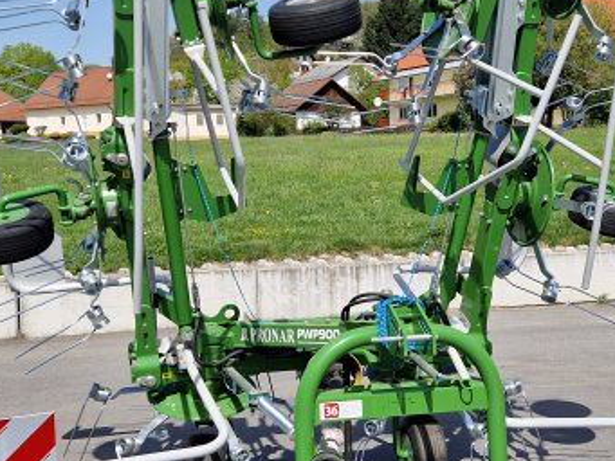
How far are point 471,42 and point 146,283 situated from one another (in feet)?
7.59

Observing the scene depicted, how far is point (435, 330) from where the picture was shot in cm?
451

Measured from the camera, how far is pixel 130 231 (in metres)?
5.06

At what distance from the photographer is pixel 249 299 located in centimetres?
1101

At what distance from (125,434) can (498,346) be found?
4.28 metres

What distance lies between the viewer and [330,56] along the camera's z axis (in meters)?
4.75

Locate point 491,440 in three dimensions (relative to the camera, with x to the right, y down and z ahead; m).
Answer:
(0.89, 1.01, 4.28)

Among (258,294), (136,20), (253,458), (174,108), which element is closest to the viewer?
(136,20)

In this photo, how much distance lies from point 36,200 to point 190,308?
42.5 inches

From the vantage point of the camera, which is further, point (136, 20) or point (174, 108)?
point (174, 108)

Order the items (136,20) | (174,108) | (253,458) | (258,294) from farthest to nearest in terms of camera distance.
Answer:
1. (258,294)
2. (253,458)
3. (174,108)
4. (136,20)

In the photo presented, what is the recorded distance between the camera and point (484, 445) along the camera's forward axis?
581cm

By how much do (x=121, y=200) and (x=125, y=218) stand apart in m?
0.13

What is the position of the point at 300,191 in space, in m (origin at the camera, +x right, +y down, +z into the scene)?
(-0.13, -0.79, 17.92)

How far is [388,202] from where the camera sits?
1652 centimetres

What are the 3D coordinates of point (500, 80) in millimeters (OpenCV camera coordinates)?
(1106, -862, 5021)

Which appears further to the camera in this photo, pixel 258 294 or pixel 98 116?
pixel 258 294

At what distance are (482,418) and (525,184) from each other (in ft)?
5.43

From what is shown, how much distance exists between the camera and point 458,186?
18.3 feet

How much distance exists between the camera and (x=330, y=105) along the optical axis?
511 cm

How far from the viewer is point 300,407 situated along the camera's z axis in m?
4.24

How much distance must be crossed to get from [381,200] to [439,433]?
37.6ft

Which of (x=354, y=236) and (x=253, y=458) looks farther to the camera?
(x=354, y=236)
